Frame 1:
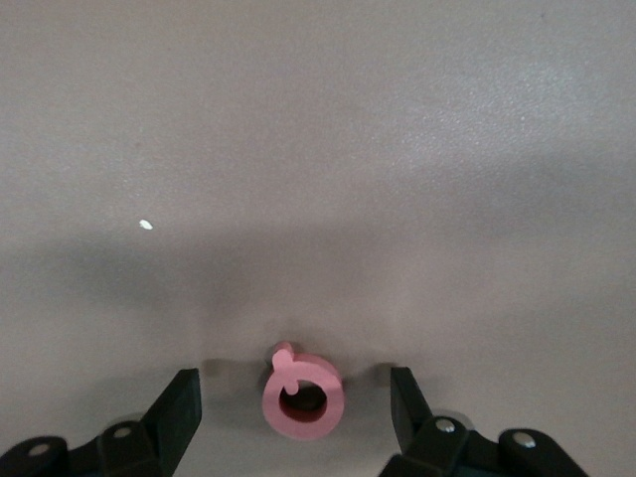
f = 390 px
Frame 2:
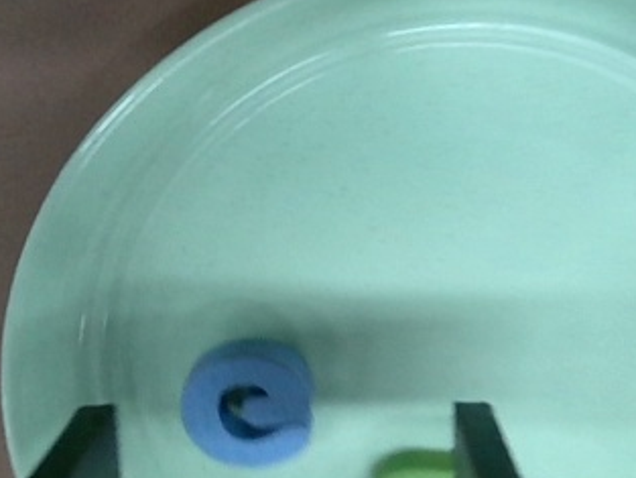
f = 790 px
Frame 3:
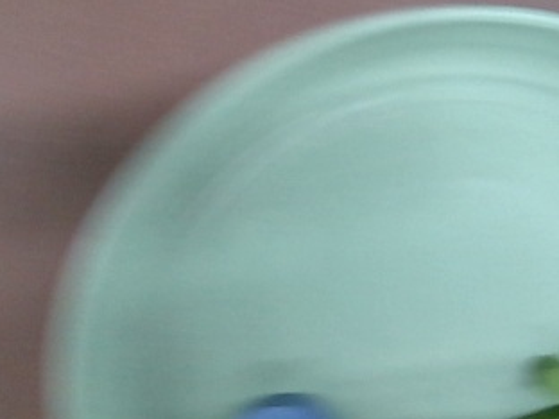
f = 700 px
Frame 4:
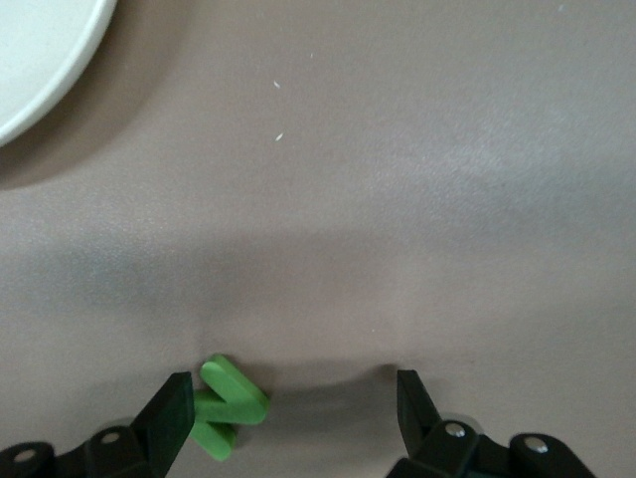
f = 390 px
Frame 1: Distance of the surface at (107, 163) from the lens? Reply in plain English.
5.9 in, roughly.
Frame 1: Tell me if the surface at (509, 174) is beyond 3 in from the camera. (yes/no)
yes
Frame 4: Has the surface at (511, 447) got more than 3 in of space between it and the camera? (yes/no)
yes
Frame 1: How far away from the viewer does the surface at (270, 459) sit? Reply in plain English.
Somewhere near 6.4 in.
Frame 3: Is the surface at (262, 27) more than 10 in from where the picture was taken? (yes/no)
no
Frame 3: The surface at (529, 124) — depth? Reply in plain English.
About 6.6 in from the camera.
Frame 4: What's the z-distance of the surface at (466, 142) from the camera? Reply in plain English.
Somewhere near 6.0 in.
